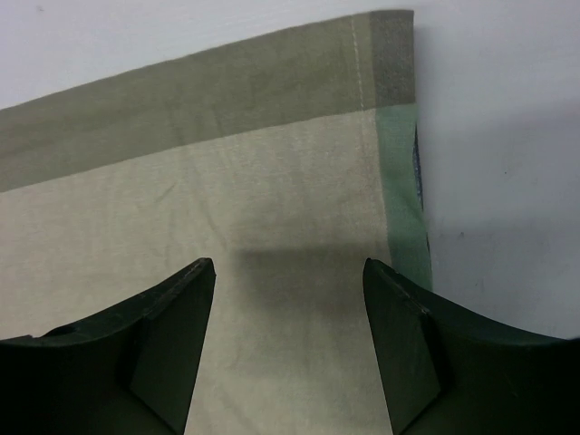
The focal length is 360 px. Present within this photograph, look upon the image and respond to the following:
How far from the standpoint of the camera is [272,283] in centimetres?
16.8

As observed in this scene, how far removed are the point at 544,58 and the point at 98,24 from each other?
0.208 meters

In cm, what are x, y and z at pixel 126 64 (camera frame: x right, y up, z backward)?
(-8.3, 7.8, -18.2)

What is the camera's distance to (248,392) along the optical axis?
0.174 m

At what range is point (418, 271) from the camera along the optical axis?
0.150 metres

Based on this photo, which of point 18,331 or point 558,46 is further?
point 18,331

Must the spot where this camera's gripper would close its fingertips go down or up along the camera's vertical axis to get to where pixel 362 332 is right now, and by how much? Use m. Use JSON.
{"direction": "down", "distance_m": 0.031}

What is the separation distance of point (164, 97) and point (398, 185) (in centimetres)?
12.0

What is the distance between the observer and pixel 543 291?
14.0cm

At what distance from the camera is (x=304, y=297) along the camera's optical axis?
164mm

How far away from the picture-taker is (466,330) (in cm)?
7.2

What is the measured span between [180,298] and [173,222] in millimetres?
80

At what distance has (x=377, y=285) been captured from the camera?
12.5 centimetres

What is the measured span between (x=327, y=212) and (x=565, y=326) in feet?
0.341

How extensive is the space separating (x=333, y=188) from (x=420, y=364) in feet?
0.290

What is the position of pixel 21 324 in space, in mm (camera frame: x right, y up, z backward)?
(-159, -65, -212)

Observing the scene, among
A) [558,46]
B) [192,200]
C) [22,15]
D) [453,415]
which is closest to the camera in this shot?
[453,415]

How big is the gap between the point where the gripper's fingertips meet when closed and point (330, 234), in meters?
0.025

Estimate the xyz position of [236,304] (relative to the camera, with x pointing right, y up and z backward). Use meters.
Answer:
(-0.025, -0.043, -0.173)

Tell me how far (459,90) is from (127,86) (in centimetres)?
15.7

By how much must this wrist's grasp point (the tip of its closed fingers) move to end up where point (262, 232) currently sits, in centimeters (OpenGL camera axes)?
(-1.2, 1.3, -1.8)

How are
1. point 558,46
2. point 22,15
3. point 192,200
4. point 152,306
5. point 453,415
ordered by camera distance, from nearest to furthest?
1. point 453,415
2. point 152,306
3. point 558,46
4. point 192,200
5. point 22,15

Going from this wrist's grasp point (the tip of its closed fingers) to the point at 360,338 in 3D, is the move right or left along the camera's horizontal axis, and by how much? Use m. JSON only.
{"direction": "right", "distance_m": 0.033}

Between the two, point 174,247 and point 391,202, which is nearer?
point 391,202

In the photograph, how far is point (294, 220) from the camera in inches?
6.42

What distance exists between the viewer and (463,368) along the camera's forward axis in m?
0.062

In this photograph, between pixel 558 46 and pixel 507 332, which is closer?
pixel 507 332
